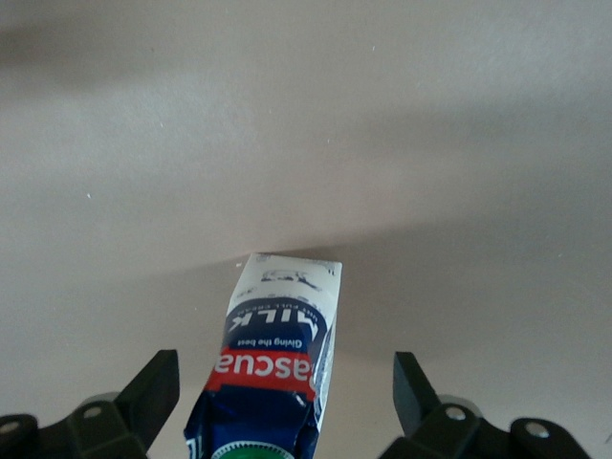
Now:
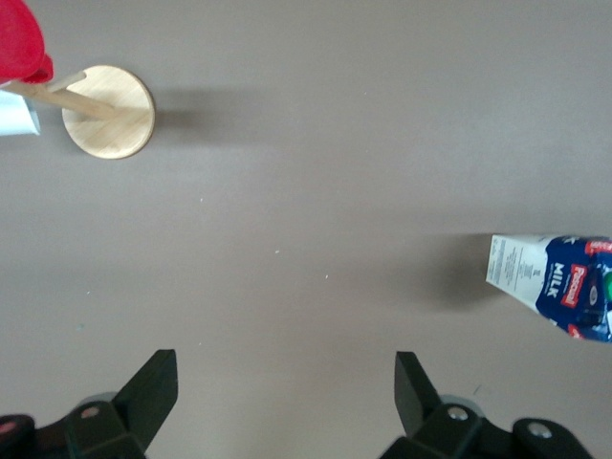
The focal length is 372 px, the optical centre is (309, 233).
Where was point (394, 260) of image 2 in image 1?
[450, 248]
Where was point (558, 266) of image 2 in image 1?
out of view
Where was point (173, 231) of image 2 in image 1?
[59, 254]
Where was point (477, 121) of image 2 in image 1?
out of view
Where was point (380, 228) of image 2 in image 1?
[418, 193]
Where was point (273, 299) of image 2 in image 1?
hidden
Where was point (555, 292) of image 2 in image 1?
out of view
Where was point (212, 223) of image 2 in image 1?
[119, 230]
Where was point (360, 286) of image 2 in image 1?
[393, 300]
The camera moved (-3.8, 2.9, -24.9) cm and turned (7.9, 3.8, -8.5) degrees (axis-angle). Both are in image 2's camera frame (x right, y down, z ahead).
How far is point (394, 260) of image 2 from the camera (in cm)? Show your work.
Match in image 1: (450, 248)
Lens distortion: small
Without the rotation = (450, 248) rotated by (-7.9, -3.8, 8.5) degrees = (417, 318)
Parallax in y = 318 − 260 = 58 px
Pixels from centre = 318 − 233 = 85 px
Depth = (focal length × move down − pixels from centre × move ahead) / parallax = (372 × 2.9 − 85 × (-24.9)) / 58 = (1078.8 − (-2116.5)) / 58 = 3195.3 / 58 = 55.1 cm
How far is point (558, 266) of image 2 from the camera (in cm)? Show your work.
Match in image 1: out of view, so can't triangulate
Estimated depth ≈ 41.7 cm
